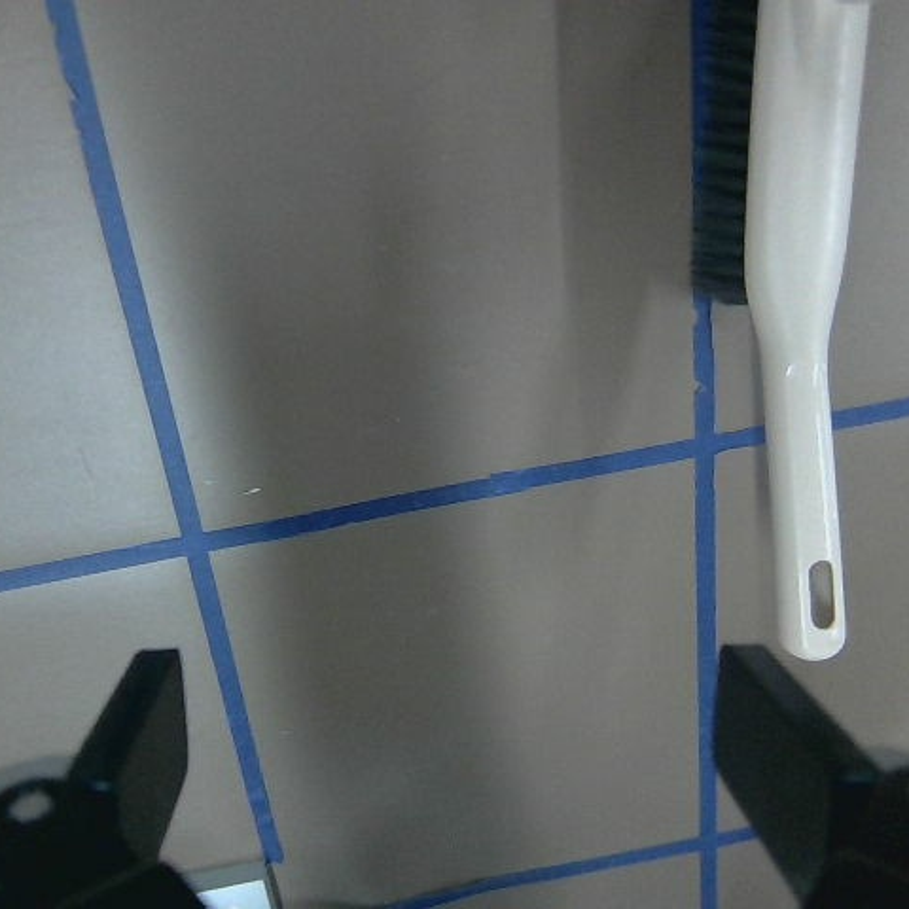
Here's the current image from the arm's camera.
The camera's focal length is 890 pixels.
**Question:** how much distance between gripper fingers and the handle located at (x=809, y=572)
[A] 49.6 cm
[B] 24.7 cm
[C] 99.6 cm
[D] 199.8 cm
**Answer:** [B]

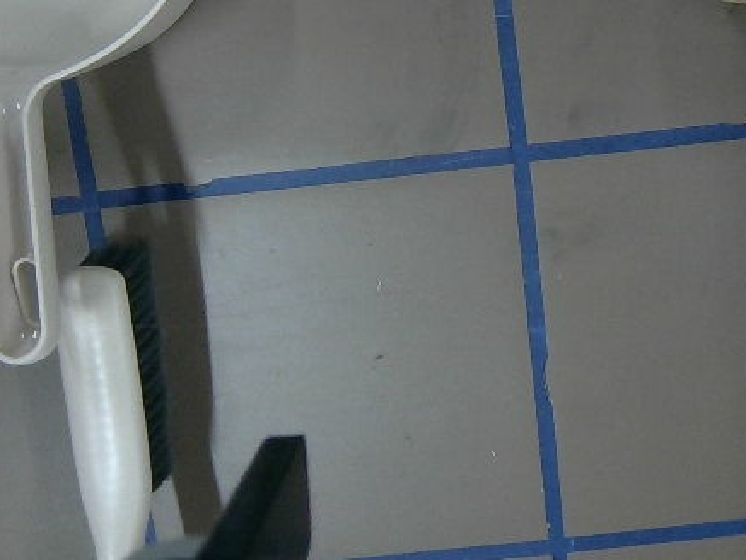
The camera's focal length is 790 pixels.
**Question:** how much distance between gripper fingers and the handle located at (x=19, y=282)
[A] 31.0 cm
[B] 8.8 cm
[C] 16.5 cm
[D] 58.2 cm
**Answer:** [A]

